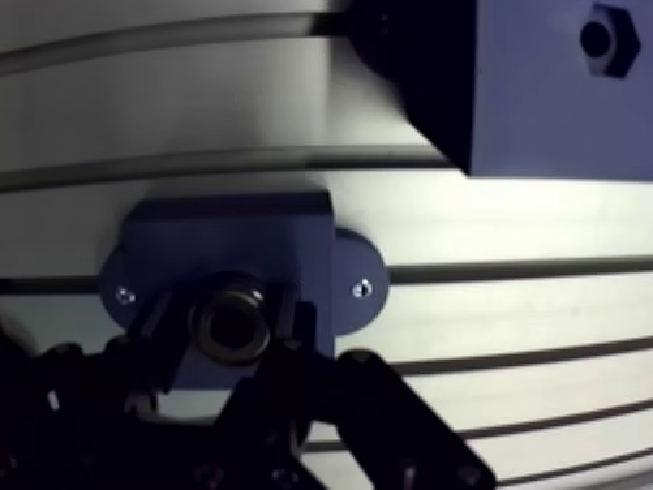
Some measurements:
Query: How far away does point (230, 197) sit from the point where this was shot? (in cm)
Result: 18.5 cm
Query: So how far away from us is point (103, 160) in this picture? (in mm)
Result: 186 mm
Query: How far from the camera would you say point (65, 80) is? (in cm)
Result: 16.5 cm
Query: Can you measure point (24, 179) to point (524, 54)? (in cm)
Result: 19.6 cm
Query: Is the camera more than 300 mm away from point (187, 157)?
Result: no
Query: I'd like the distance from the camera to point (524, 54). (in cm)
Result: 10.5 cm
